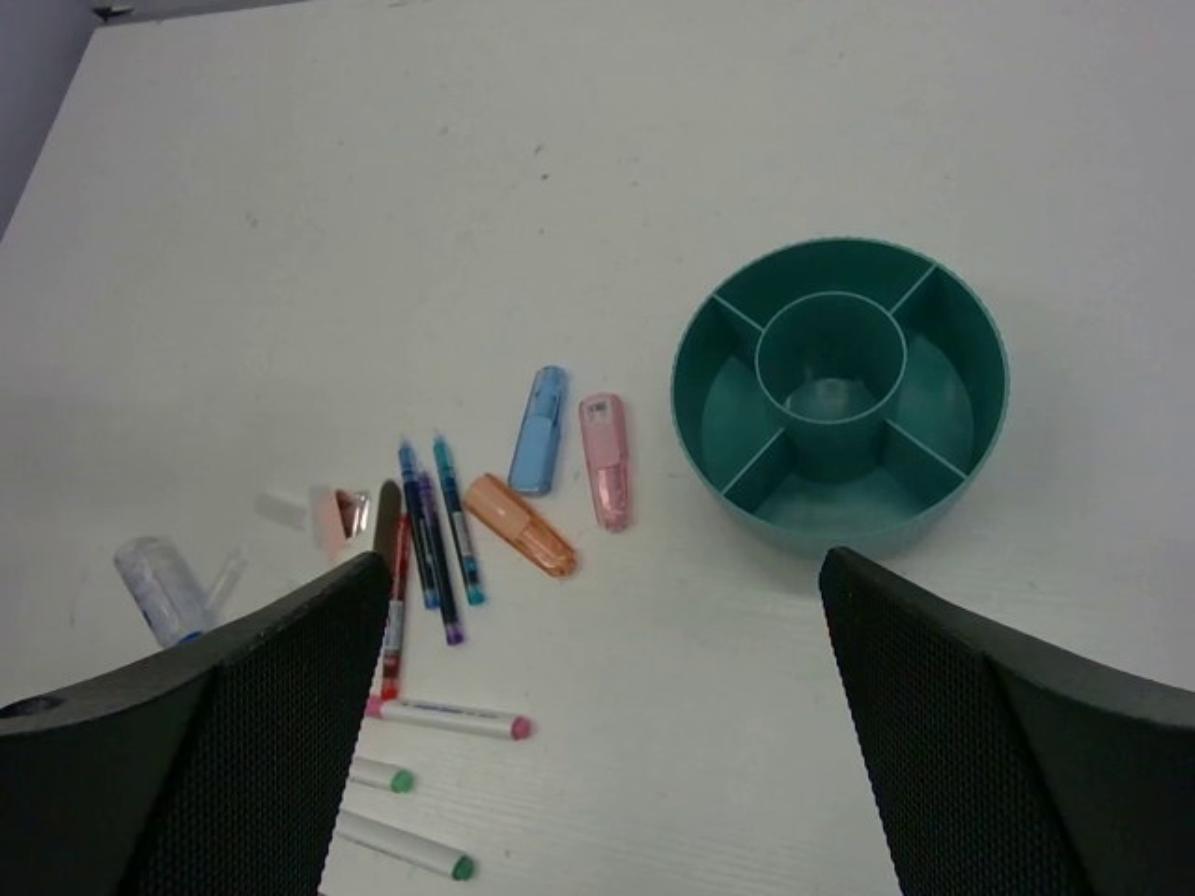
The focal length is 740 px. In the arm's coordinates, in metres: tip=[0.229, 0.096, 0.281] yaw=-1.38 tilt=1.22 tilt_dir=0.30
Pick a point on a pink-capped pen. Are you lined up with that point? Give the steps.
Pink-capped pen: pixel (449, 719)
Where the gripper would land if lowered vertically: (759, 647)
Gap right in the picture ≈ -0.178 m
Gap up in the picture ≈ -0.037 m
Picture right, in the arm's axes = (cos(yaw), sin(yaw)) = (cos(-1.38), sin(-1.38)) = (0.190, -0.982)
Picture up, in the arm's axes = (-sin(yaw), cos(yaw)) = (0.982, 0.190)
Move = gap right × picture right + gap up × picture up = -0.178 × (0.190, -0.982) + (-0.037) × (0.982, 0.190) = (-0.070, 0.168) m
Target = tip + move = (0.229, 0.096) + (-0.070, 0.168) = (0.159, 0.264) m
Length of the move = √((-0.070)² + 0.168²) = 0.182 m
Lined up (within 0.02 m)? 0.182 ≥ 0.02, so no
